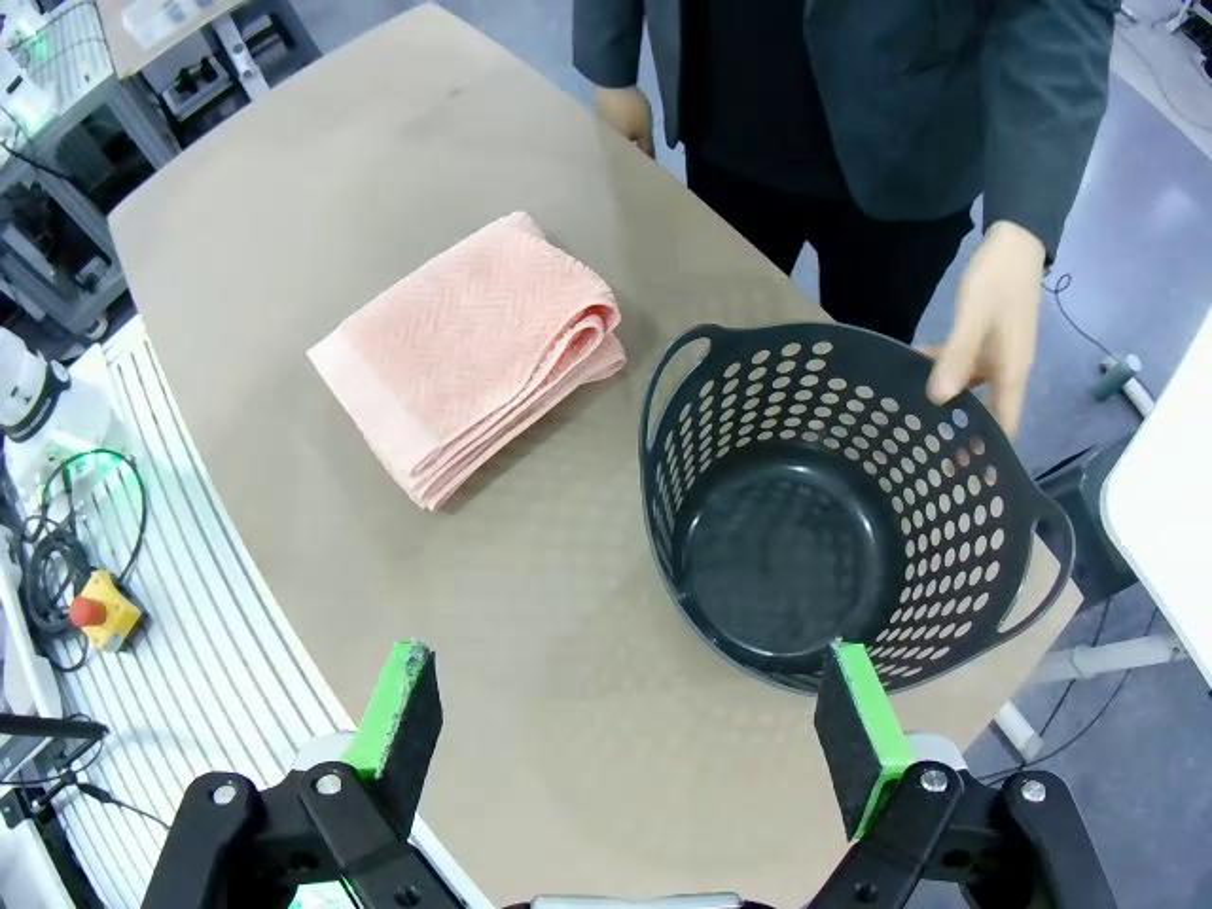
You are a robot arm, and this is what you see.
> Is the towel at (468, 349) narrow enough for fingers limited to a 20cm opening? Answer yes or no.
No
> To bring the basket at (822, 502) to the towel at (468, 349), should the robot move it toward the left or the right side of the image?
Left
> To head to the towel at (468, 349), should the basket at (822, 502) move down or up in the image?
Up
